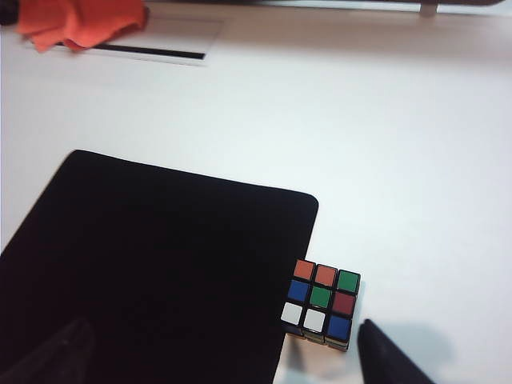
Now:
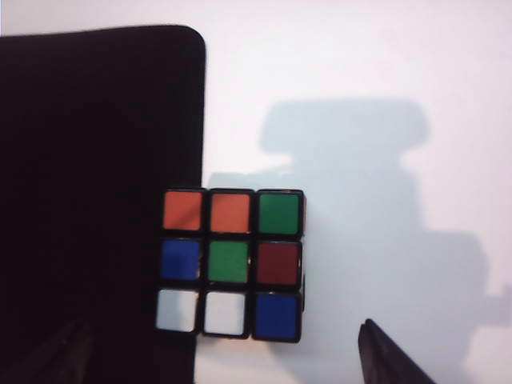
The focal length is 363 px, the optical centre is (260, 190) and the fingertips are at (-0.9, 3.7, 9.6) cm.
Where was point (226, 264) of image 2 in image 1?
[319, 298]
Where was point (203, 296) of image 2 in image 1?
[305, 310]
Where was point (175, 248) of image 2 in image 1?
[296, 285]
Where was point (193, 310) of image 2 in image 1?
[299, 315]
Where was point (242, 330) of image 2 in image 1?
[321, 330]
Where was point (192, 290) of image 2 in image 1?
[300, 306]
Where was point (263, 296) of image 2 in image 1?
[334, 316]
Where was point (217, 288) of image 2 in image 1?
[312, 308]
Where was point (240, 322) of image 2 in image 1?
[321, 326]
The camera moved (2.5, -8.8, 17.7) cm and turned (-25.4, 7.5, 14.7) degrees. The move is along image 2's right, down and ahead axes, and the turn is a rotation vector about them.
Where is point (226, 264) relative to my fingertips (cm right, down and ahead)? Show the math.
In image 1: (319, 298)
Lens distortion: small
Corrected for the turn = (319, 298) rotated by (25.4, -7.5, -14.7) degrees = (274, 123)
Shift in y = 123 − 264 = -141 px
Pixels from centre = 123 − 190 = -67 px
Depth = (focal length × move down − pixels from centre × move ahead) ÷ shift = (363 × (-8.8) − (-67) × 17.7) ÷ (-141) = (-3194.4 − (-1185.9)) ÷ (-141) = -2008.5 ÷ (-141) = 14.2 cm
Right of the camera = (x − centre x) × depth ÷ focal length = (226 − 260) × 14.2 ÷ 363 = -1.3 cm
Down from the camera = (y − centre y) × depth ÷ focal length = (264 − 190) × 14.2 ÷ 363 = 2.9 cm
From the fingertips = (right, down, depth) − fingertips = (-1.3, 2.9, 14.2) − (-0.9, 3.7, 9.6) = (-0.4, -0.8, 4.6) cm
Between the fingers? no
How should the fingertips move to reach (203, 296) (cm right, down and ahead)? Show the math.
In image 1: (305, 310)
Lens distortion: small
Corrected for the turn = (305, 310) rotated by (25.4, -7.5, -14.7) degrees = (263, 137)
Shift in y = 137 − 296 = -159 px
Pixels from centre = 137 − 190 = -53 px
Depth = (focal length × move down − pixels from centre × move ahead) ÷ shift = (363 × (-8.8) − (-53) × 17.7) ÷ (-159) = (-3194.4 − (-938.1)) ÷ (-159) = -2256.3 ÷ (-159) = 14.2 cm
Right of the camera = (x − centre x) × depth ÷ focal length = (203 − 260) × 14.2 ÷ 363 = -2.2 cm
Down from the camera = (y − centre y) × depth ÷ focal length = (296 − 190) × 14.2 ÷ 363 = 4.1 cm
From the fingertips = (right, down, depth) − fingertips = (-2.2, 4.1, 14.2) − (-0.9, 3.7, 9.6) = (-1.3, 0.4, 4.6) cm
Between the fingers? no
